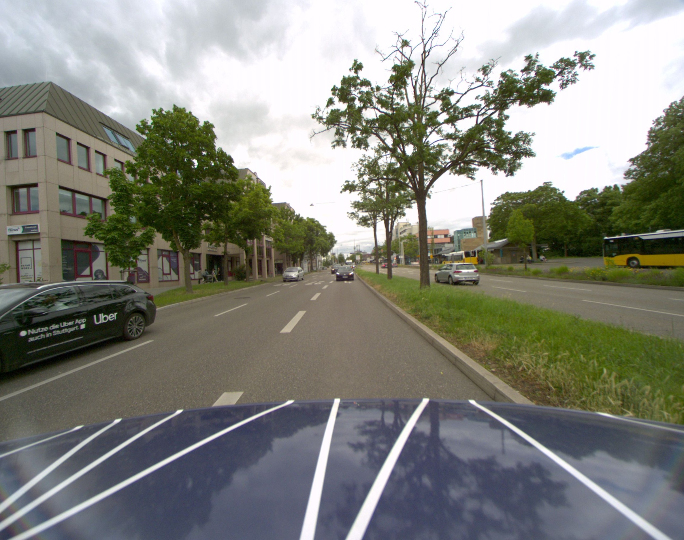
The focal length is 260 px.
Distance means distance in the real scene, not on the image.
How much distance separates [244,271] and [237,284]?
7.55 m

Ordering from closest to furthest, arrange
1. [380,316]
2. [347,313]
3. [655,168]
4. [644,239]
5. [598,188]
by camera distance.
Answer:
[380,316]
[347,313]
[644,239]
[655,168]
[598,188]

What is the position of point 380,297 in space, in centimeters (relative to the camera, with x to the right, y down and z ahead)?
(175, 123, 1191)

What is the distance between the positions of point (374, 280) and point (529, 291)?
10.1 metres

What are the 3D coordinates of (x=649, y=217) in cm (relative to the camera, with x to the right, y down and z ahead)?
(2780, -473, 2417)

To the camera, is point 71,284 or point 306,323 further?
point 71,284

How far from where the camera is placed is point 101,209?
18861 mm

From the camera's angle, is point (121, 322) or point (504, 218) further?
point (504, 218)

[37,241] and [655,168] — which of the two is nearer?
[37,241]

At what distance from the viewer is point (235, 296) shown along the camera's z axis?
16431 mm

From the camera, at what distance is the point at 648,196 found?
25.4 metres

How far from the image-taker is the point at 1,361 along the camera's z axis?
3723mm

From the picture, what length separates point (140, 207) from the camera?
51.0ft

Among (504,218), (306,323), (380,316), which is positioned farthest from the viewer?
(504,218)

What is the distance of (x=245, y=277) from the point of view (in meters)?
30.8

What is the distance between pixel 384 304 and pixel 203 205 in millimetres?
15113

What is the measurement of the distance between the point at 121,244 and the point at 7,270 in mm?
7798

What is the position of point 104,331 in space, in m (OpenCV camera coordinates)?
(-4.82, 1.26, 5.25)

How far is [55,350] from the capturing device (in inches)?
172

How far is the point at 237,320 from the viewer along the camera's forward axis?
867 centimetres

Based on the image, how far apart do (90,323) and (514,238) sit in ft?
90.8

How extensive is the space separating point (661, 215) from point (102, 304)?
129ft

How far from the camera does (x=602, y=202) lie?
53665 mm
